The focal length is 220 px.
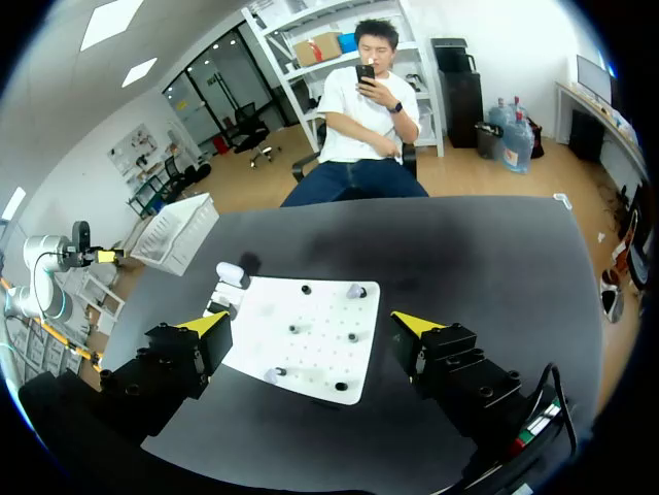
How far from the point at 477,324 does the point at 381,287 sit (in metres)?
0.138

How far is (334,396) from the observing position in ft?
0.653

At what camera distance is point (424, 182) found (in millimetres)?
1461

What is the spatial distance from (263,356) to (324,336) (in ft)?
0.304

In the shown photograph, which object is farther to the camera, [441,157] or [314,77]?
[314,77]

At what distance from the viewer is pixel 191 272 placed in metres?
0.467

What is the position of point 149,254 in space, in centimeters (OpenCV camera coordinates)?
(-61.7, 5.0, 62.9)

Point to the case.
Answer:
[232,274]

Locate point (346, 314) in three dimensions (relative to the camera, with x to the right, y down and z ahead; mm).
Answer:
(37, 93, 265)

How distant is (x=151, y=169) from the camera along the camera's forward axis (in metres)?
3.325

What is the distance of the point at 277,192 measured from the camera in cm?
214.5

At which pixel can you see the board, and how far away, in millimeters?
(320, 310), 281 millimeters

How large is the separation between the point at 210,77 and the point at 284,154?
259.7 centimetres

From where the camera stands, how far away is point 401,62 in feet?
4.534

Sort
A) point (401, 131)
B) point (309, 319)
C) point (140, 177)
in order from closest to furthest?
point (309, 319) → point (401, 131) → point (140, 177)

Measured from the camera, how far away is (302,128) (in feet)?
10.928

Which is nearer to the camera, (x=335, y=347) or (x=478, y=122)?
(x=335, y=347)

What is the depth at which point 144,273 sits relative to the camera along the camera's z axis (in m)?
0.578

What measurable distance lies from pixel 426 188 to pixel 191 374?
165.3 centimetres
